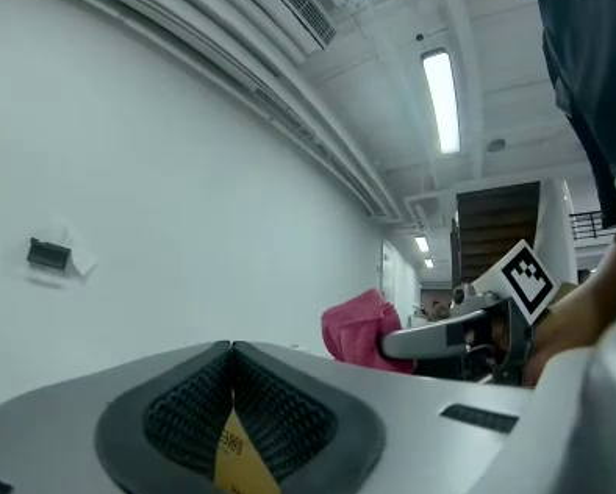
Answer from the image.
> Tell me: pixel (249,125) or pixel (177,100), which is nearer the camera?
pixel (177,100)
> Pixel (94,135) from pixel (172,266), distance? A rough figure will do.
about 0.8m
> camera to pixel (277,246) distance pls
A rough figure will do.
about 1.9m
